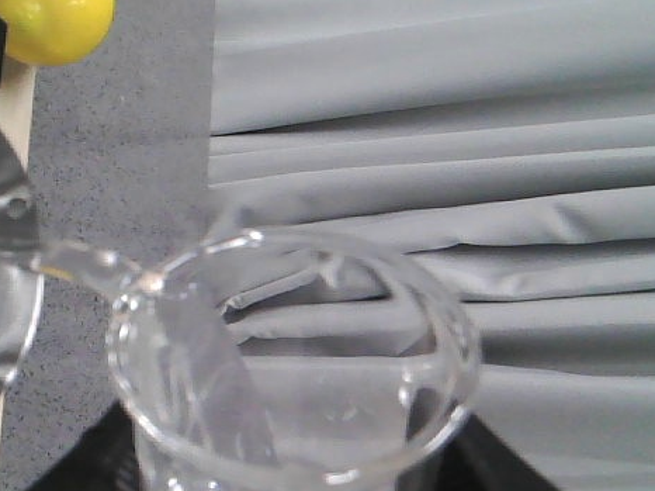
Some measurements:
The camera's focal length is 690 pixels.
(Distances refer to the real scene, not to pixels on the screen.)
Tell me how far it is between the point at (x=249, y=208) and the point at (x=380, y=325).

22.6 inches.

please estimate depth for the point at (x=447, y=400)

4.4 inches.

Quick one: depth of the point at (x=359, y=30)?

29.1 inches.

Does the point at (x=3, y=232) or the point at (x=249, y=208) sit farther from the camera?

The point at (x=249, y=208).

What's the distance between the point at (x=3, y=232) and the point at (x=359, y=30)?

26.4 inches.

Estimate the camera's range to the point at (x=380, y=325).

5.4 inches.

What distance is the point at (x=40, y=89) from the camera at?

16.3 inches.

